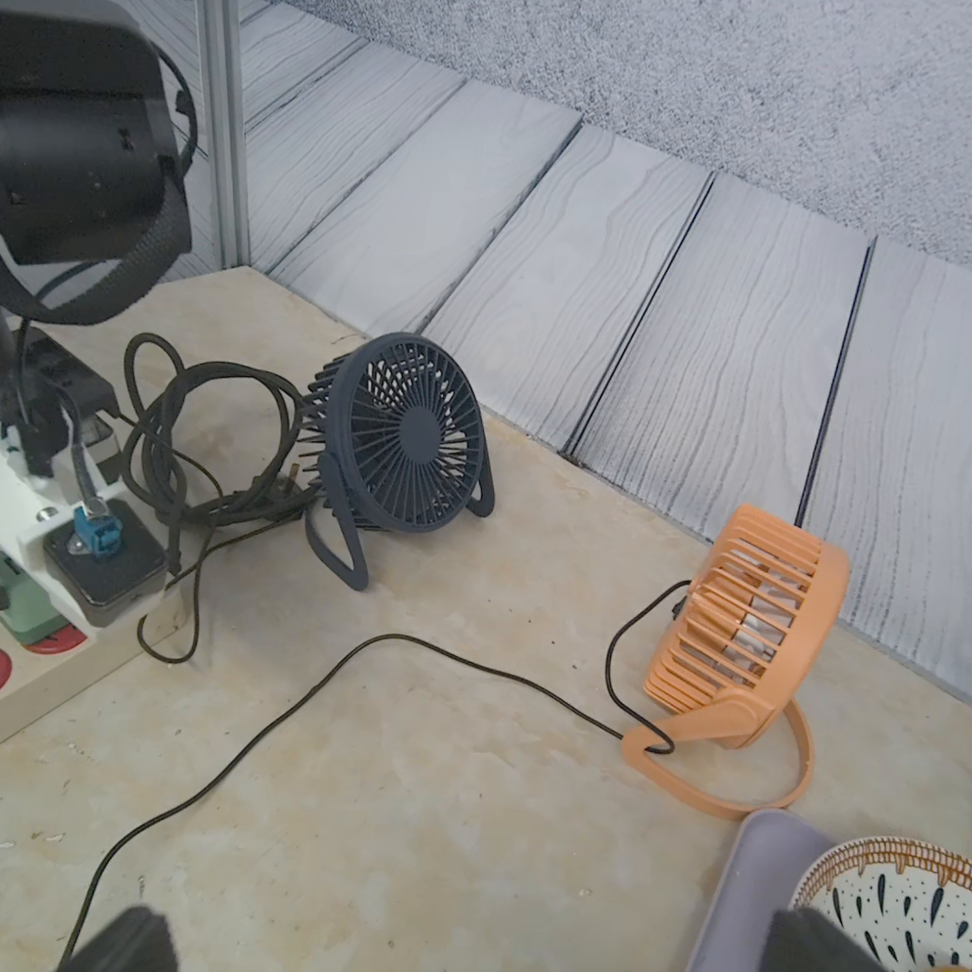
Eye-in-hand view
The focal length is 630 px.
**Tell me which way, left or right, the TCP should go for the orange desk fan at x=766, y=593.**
Right

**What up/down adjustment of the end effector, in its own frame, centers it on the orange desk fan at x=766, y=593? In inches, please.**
Down 3.0 in

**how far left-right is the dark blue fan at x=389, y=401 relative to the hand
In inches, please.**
Left 2.3 in

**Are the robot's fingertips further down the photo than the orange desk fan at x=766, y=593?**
Yes

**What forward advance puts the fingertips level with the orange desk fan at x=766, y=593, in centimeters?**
About 22.7 cm

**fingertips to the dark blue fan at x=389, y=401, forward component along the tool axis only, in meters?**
About 0.352 m

